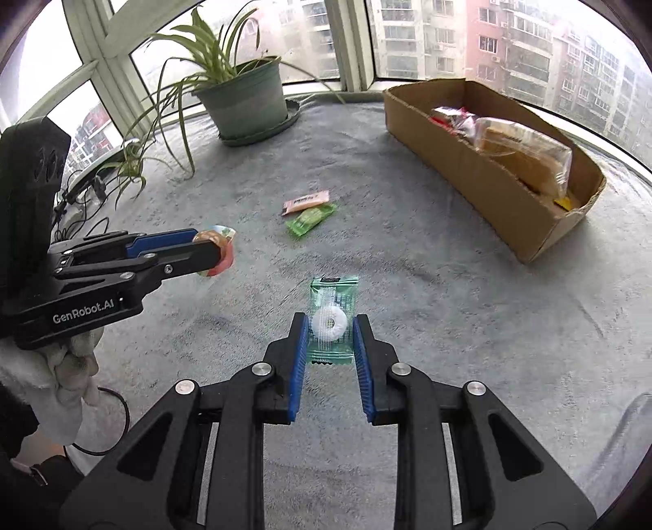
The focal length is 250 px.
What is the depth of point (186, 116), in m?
0.538
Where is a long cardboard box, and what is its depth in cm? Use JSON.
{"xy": [528, 221], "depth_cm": 14.5}
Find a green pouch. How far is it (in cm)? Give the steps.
Position in the image: (313, 216)
Endpoints: (290, 231), (331, 203)
Size in the image = √((331 − 290)² + (231 − 203)²) = 50 px
Real size ≈ 4.8 cm
Distance = focal length × real size ÷ size in the image = 250 × 4.8 ÷ 50 = 24.0 cm
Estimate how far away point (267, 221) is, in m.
0.248
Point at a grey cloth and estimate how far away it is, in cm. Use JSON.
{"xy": [467, 323], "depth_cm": 15.6}
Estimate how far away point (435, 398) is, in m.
0.062
